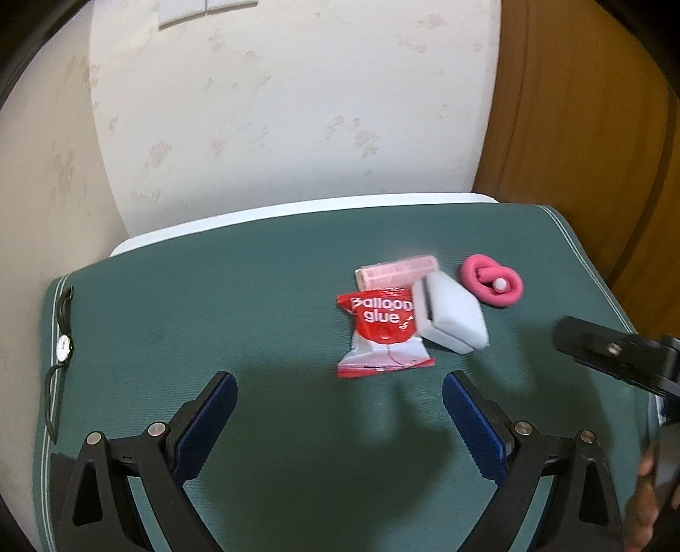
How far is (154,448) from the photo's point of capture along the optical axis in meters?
0.053

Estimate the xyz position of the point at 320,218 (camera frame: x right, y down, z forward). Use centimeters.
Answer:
(-2.0, -8.2, 26.7)

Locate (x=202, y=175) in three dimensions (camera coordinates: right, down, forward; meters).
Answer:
(-0.252, -0.222, 0.397)

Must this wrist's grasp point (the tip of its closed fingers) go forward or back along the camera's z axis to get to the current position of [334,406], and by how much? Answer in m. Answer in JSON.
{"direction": "forward", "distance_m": 0.031}

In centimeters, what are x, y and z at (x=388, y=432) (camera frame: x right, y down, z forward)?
(3.1, 8.7, 15.0)

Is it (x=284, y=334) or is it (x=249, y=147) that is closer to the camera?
(x=284, y=334)

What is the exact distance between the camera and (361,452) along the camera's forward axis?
14.0 cm

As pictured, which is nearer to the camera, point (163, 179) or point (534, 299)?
point (534, 299)

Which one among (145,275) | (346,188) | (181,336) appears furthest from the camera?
(346,188)

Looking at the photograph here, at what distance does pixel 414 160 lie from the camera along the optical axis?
490mm

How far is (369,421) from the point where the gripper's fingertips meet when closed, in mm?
55

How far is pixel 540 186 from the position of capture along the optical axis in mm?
367

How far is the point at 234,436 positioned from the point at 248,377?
44 millimetres

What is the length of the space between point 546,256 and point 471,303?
0.202 m

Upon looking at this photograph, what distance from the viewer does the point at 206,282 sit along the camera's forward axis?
0.707 feet

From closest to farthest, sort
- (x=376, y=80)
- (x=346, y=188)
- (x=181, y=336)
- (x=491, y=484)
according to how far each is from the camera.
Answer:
(x=491, y=484)
(x=181, y=336)
(x=376, y=80)
(x=346, y=188)

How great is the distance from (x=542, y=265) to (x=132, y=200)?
68.9cm

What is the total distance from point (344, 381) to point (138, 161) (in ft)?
1.653

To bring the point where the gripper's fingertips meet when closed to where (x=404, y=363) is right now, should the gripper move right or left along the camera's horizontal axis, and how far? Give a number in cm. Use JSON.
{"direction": "right", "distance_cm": 4.3}

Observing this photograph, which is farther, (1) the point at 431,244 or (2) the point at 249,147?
(2) the point at 249,147

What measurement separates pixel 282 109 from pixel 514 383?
495 mm

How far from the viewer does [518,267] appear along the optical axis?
0.255 meters

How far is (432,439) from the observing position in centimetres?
14.4

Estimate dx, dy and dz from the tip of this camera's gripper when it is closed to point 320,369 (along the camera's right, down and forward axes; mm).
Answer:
(-13, 17, 49)

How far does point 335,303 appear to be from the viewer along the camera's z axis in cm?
21.3

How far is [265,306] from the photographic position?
208 mm

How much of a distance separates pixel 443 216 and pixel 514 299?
0.135 metres
